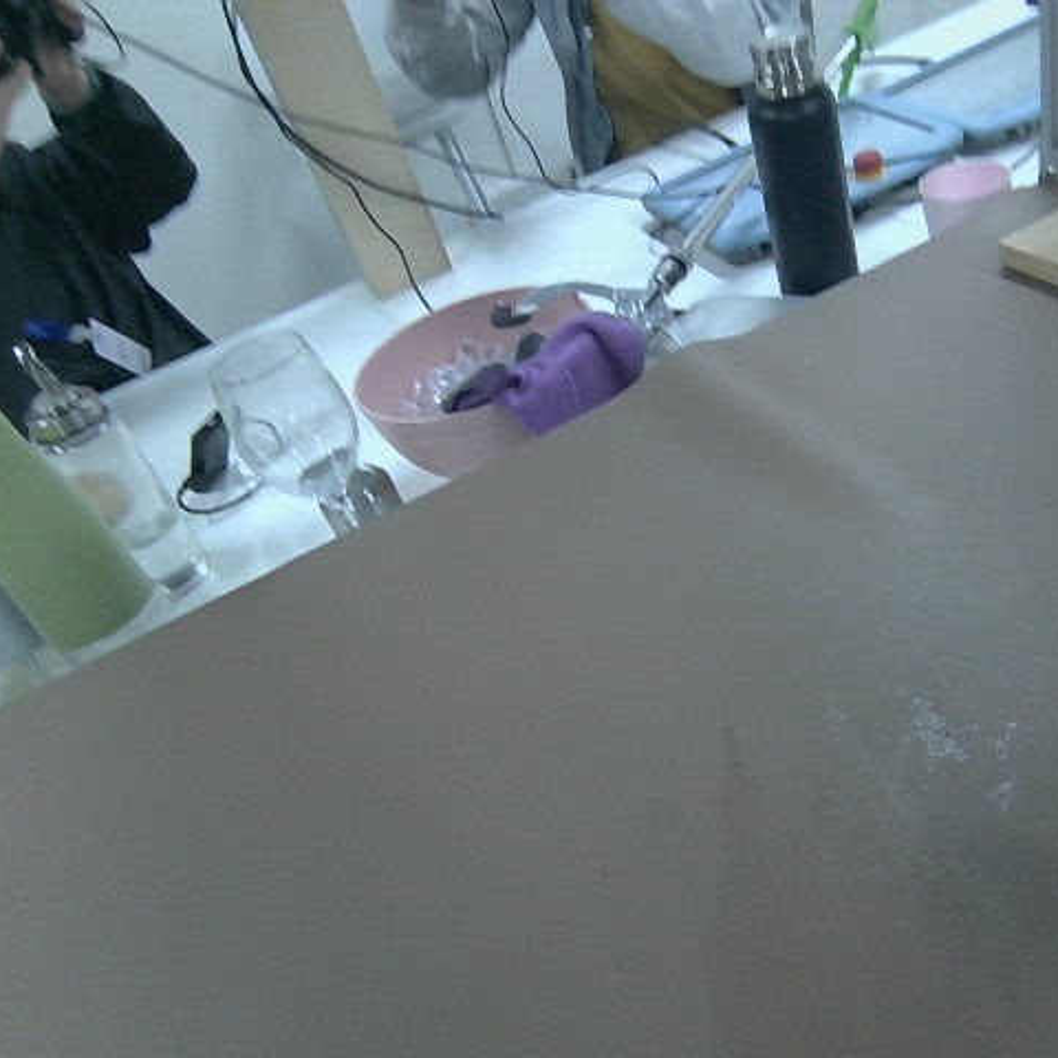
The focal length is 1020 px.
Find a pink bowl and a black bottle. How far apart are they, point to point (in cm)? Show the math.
Pink bowl: at (466, 439), depth ≈ 73.8 cm
Black bottle: at (799, 166), depth ≈ 80.7 cm
Gap across the image ≈ 33.2 cm
Depth gap = 80.7 - 73.8 = 6.9 cm
Total distance = √(gap across the image² + depth gap²) = √(33.2² + 6.9²) = 33.9 cm
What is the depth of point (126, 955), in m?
0.423
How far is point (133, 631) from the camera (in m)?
0.645
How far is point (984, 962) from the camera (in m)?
0.338
